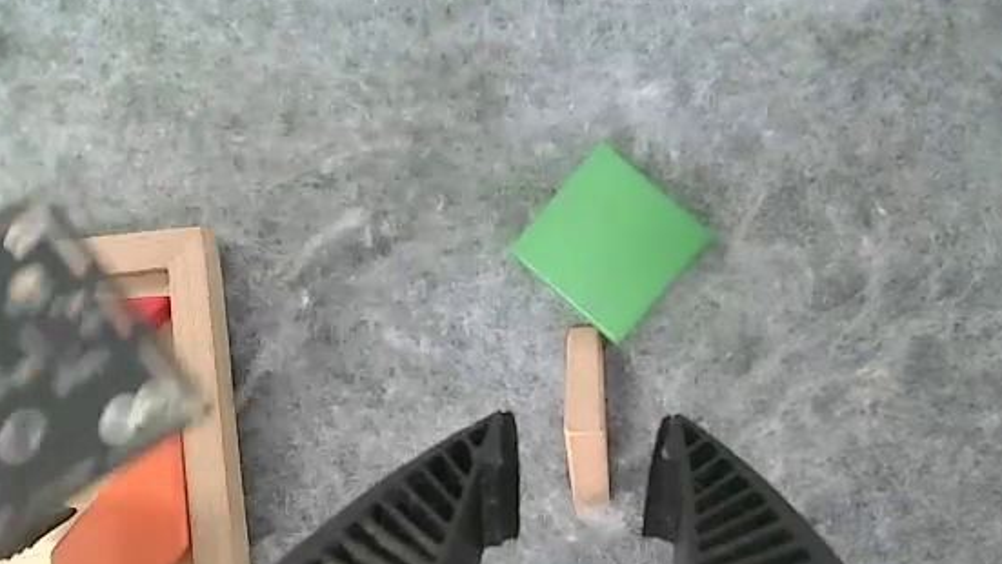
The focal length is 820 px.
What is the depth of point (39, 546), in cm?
21.0
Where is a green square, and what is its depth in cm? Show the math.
Location: (610, 242)
Opposite edges: (556, 195), (665, 289)
Apparent size = sqrt((665 - 556)^2 + (289 - 195)^2) = 144 px
True size ≈ 3.5 cm
Distance from the camera = focal length * true size / apparent size = 820 * 3.5 / 144 = 19.9 cm
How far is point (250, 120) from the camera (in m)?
0.214
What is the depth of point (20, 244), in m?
0.100
